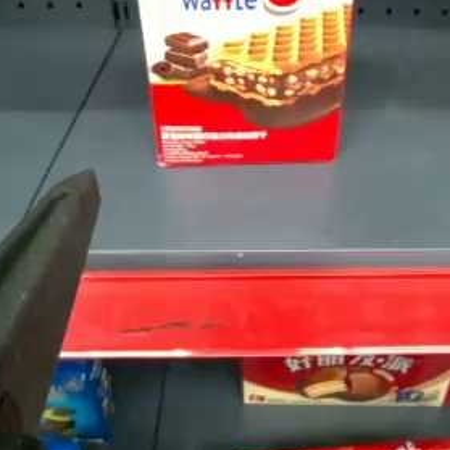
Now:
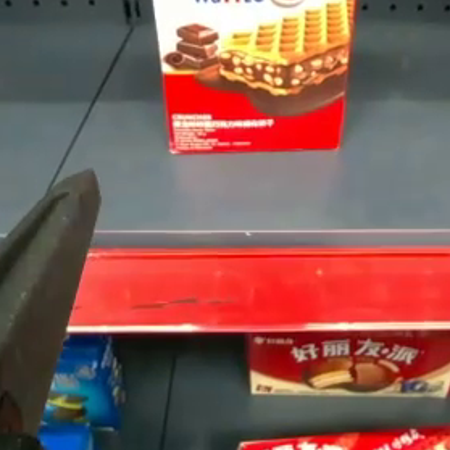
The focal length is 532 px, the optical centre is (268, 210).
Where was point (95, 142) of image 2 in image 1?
[81, 154]
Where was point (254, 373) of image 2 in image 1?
[246, 383]
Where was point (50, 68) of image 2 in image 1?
[35, 74]
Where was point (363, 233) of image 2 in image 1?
[361, 252]
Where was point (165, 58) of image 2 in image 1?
[152, 68]
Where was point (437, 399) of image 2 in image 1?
[433, 408]
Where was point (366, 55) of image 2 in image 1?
[362, 61]
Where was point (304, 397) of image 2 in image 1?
[297, 407]
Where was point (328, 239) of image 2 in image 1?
[324, 259]
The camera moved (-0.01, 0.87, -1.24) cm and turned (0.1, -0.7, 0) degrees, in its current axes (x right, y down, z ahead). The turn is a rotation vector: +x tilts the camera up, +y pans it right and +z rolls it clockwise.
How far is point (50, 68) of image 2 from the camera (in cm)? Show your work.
Match in image 1: (35, 74)
Lens distortion: small
Without the rotation = (35, 74) rotated by (-0.1, 0.7, 0) degrees = (43, 76)
Disparity in y = 76 - 68 = 8 px, too small to triangulate
Depth by eye: about 40.1 cm
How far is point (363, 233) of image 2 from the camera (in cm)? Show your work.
Match in image 1: (361, 252)
Lens distortion: small
Without the rotation = (361, 252) rotated by (-0.1, 0.7, 0) degrees = (368, 253)
Disparity in y = 253 - 233 = 20 px
Pixels from centre = 253 - 210 = 43 px
Depth = (focal length * move down - pixels from centre * move ahead) / disparity = (532 * 0.87 - 43 * (-1.24)) / 20 = (462.84 - (-53.32)) / 20 = 516.16 / 20 = 25.8 cm
